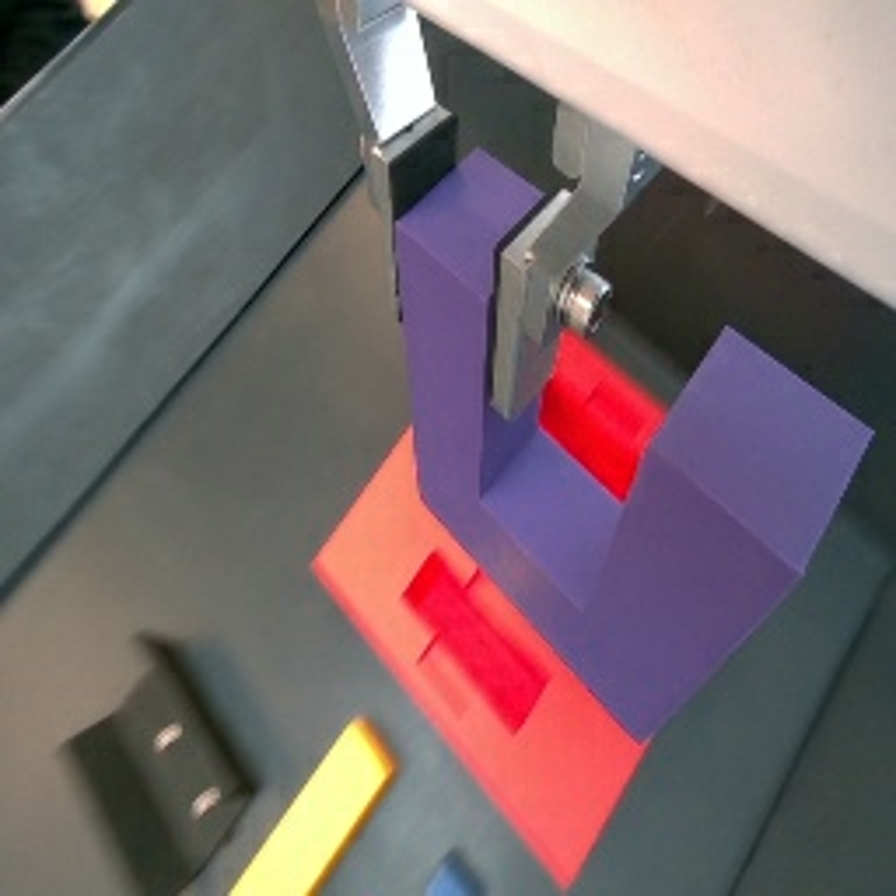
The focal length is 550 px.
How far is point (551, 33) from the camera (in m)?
0.07
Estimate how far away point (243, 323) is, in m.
0.54
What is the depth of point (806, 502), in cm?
9.6
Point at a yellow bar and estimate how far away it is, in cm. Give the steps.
Location: (313, 834)
Edge pixels: (295, 805), (347, 841)
Size in pixels = √((347 − 295)² + (841 − 805)²) = 63 px
Physical size ≈ 4.0 cm
Depth = focal length × physical size ÷ size in pixels = 550 × 4.0 ÷ 63 = 34.9 cm
